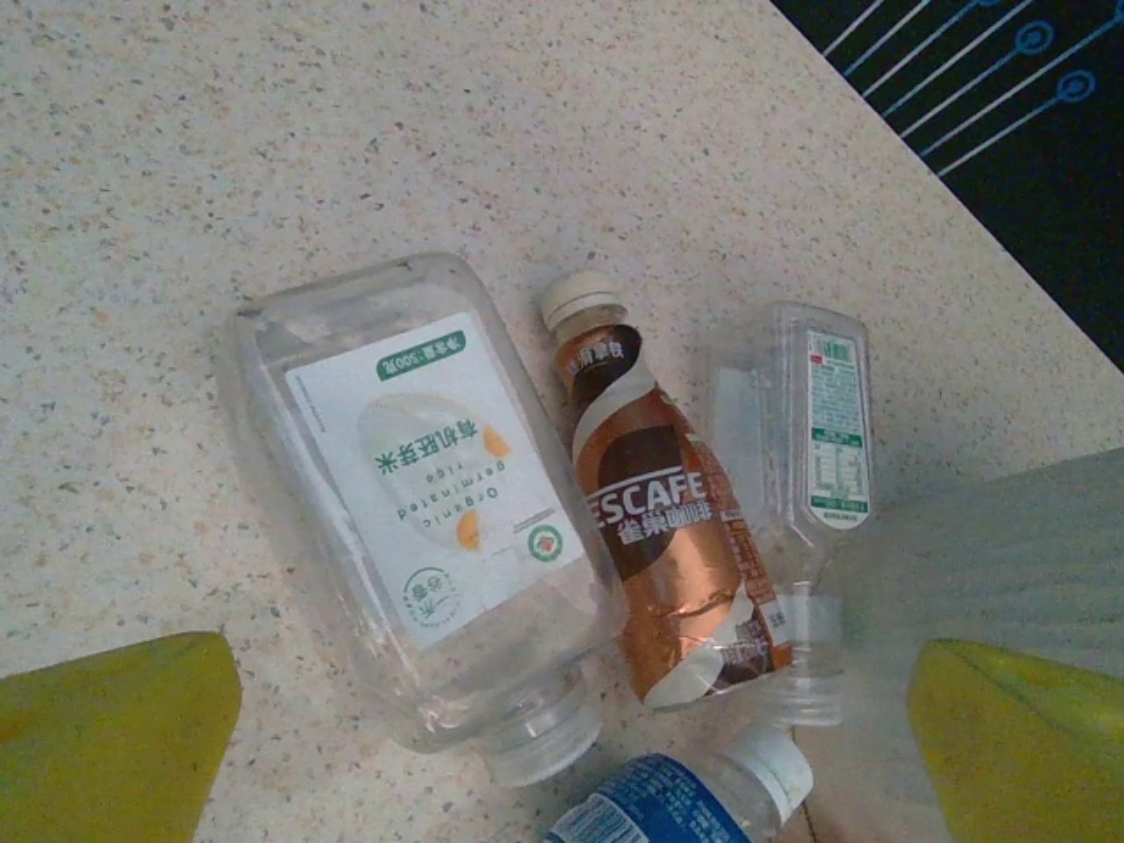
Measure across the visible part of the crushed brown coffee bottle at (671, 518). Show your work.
Actual size ≈ 15.7 cm
Endpoints: (606, 279), (718, 692)
Size in pixels = √((718 - 606)² + (692 - 279)²) = 428 px
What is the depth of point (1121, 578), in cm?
20.0
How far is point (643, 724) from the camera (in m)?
0.266
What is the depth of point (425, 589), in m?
0.193
